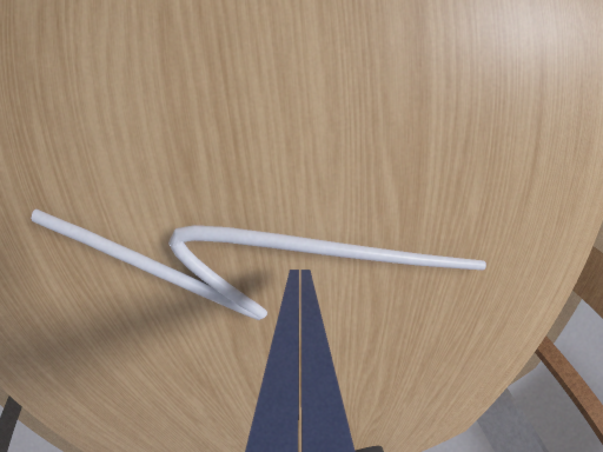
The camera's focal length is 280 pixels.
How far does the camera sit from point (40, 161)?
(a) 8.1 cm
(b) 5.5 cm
a
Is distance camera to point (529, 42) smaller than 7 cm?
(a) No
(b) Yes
a
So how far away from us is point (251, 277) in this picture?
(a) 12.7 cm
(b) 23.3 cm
a
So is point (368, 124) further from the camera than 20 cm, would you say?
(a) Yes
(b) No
b
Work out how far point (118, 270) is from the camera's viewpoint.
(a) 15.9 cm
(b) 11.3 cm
b
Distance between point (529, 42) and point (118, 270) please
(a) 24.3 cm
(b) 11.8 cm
a
